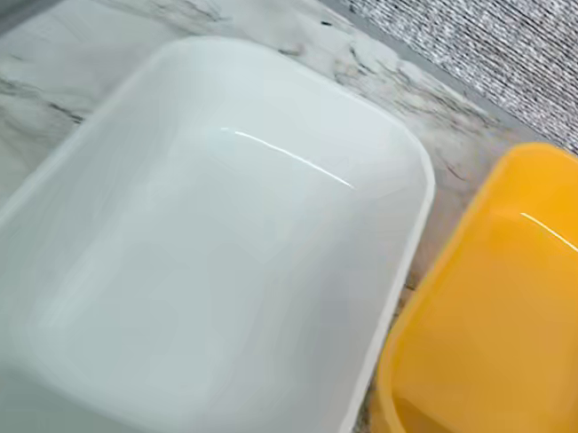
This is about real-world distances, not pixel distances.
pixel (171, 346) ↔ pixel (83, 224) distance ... 72 mm
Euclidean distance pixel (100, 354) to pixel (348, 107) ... 180 mm
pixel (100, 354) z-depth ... 335 mm
